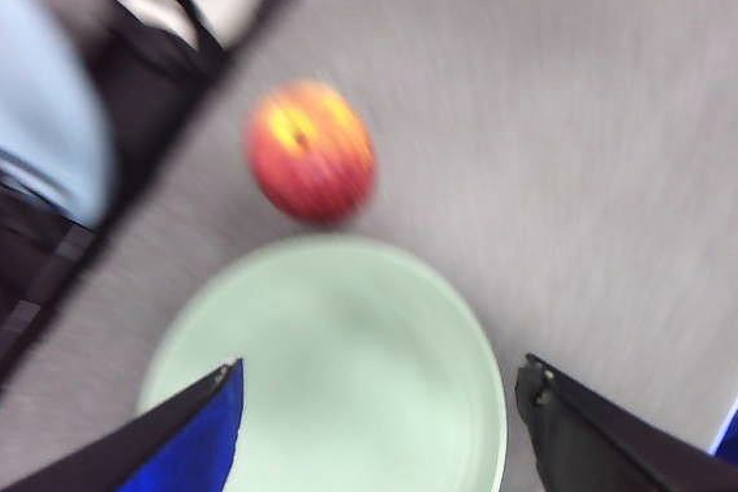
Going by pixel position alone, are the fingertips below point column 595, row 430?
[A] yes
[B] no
[B] no

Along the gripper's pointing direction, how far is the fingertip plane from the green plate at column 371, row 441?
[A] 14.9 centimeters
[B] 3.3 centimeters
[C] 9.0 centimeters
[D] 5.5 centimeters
[A] 14.9 centimeters

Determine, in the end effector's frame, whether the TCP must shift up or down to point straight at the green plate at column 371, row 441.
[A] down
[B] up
[A] down

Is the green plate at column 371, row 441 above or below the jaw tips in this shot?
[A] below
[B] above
[A] below

